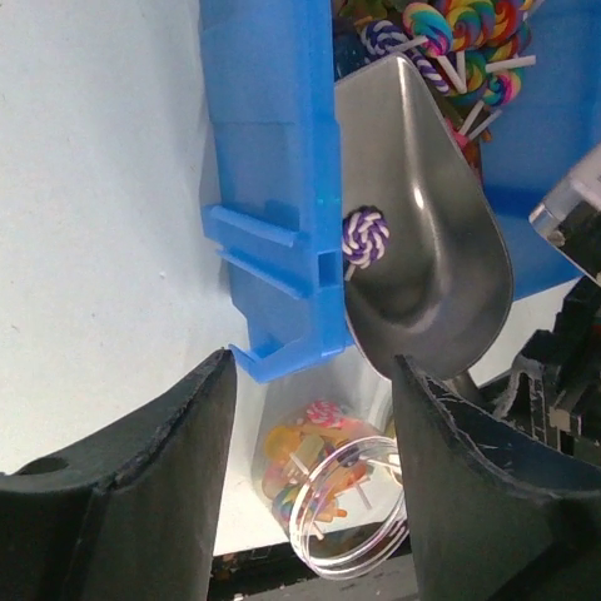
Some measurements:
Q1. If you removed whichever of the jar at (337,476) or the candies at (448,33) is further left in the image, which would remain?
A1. the candies

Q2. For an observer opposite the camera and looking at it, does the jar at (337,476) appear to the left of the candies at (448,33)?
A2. no

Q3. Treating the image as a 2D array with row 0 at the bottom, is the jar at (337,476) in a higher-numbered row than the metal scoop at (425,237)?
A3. no

